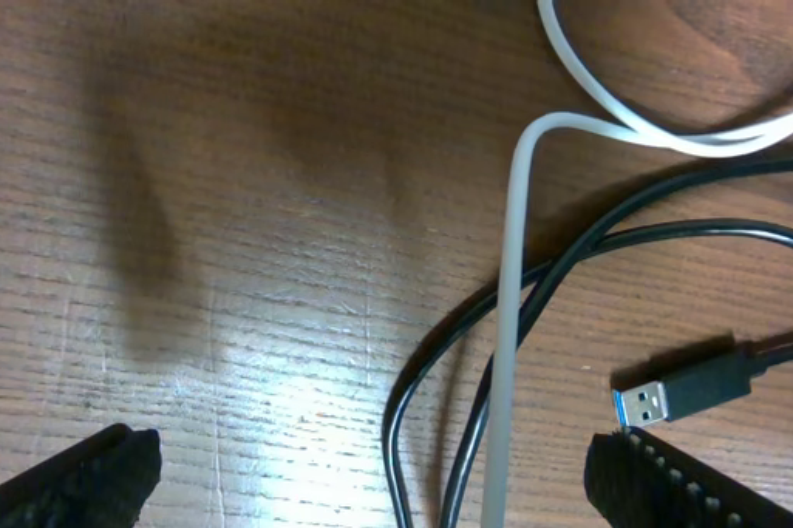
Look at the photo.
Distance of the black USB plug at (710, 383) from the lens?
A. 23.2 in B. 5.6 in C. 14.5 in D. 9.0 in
B
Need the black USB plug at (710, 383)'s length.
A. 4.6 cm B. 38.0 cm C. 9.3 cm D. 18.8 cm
A
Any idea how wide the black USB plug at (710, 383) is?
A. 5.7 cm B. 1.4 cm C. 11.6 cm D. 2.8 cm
B
